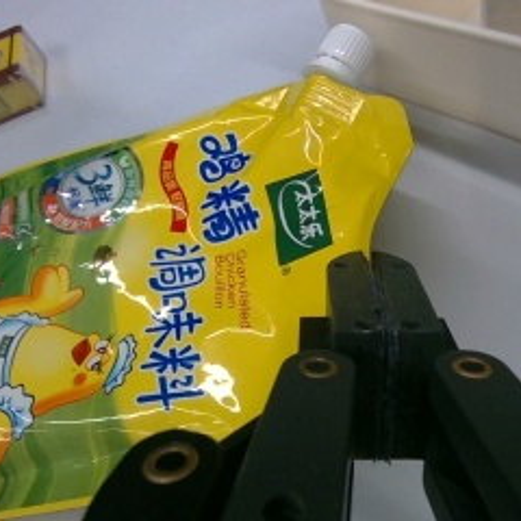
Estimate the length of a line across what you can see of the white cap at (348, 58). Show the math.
Actual size ~ 2.0 cm
Edge pixels: (320, 47), (368, 67)
Apparent size = sqrt((368 - 320)**2 + (67 - 47)**2) = 52 px
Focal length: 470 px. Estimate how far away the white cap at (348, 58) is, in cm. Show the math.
Depth = focal length * actual size / apparent size = 470 * 2.0 / 52 = 18.1 cm
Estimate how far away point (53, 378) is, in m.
0.146
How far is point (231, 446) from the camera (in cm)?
6.4
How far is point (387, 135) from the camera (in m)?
0.162
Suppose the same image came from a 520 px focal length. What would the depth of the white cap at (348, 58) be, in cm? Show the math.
Depth = focal length * actual size / apparent size = 520 * 2.0 / 52 = 20.0 cm
